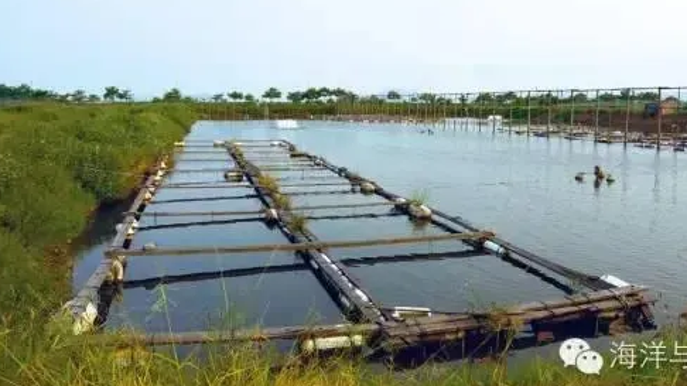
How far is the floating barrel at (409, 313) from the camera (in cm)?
502.0
